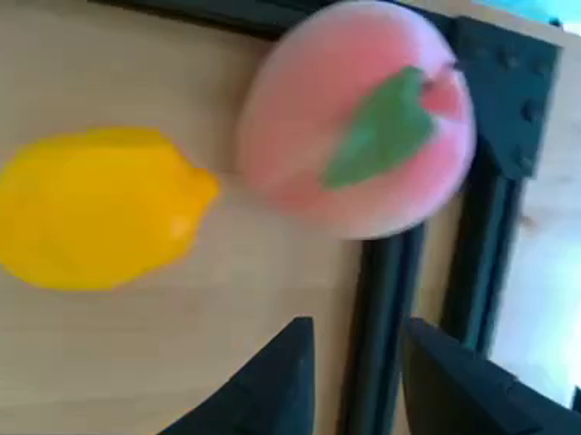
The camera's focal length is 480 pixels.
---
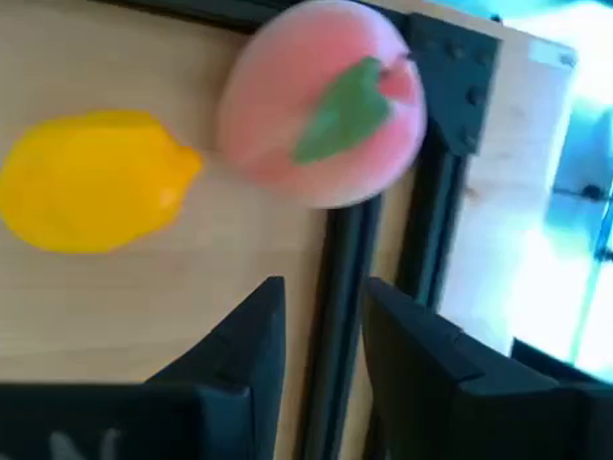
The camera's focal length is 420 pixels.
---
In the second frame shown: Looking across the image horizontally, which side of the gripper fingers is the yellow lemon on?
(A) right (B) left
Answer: B
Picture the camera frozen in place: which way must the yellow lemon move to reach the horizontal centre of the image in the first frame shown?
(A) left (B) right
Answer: B
